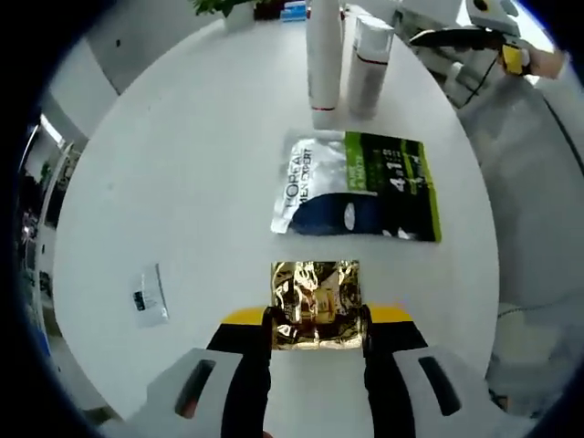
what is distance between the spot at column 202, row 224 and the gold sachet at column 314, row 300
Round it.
13 centimetres
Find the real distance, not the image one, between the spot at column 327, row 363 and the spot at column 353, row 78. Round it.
26 centimetres
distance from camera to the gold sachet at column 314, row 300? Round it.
12 centimetres
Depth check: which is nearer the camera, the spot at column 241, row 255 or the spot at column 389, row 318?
The spot at column 389, row 318
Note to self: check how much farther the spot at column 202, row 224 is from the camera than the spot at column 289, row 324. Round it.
5 centimetres
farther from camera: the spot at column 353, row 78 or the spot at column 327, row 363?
The spot at column 353, row 78
